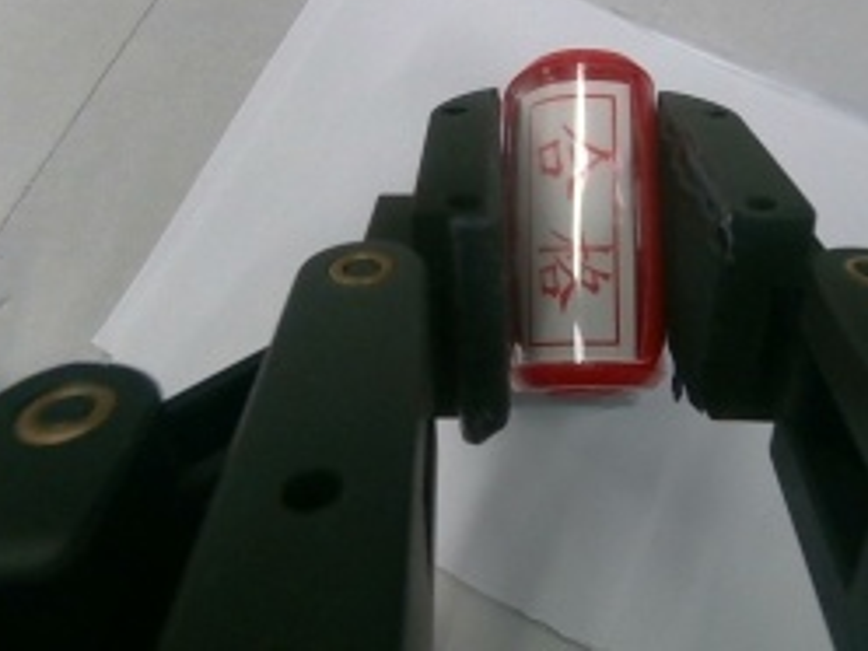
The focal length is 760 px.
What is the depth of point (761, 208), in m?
0.086
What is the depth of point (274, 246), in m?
0.139
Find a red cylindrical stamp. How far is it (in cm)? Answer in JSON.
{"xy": [579, 99], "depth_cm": 10.8}
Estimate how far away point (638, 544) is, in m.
0.127
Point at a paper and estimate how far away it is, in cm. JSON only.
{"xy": [614, 526], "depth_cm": 12.8}
